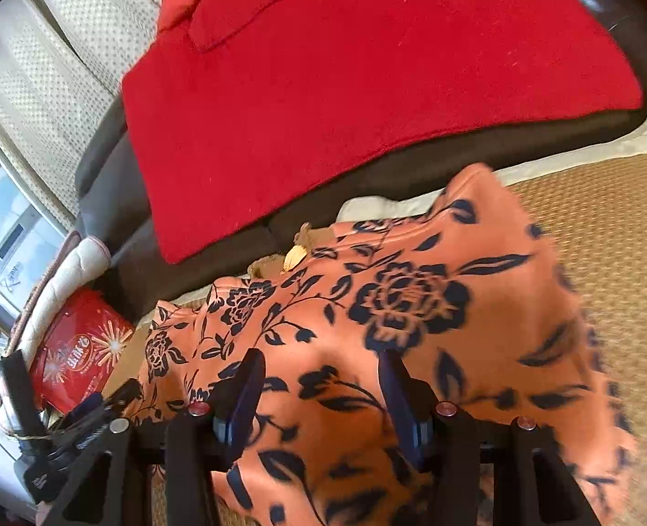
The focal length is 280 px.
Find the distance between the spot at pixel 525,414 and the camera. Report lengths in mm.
83

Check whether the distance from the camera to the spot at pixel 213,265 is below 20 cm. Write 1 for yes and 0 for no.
0

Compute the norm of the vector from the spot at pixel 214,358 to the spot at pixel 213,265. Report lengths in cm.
28.6

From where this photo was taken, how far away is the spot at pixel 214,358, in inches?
8.8

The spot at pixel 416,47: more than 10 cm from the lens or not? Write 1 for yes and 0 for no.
1

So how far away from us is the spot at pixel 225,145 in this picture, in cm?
39.1

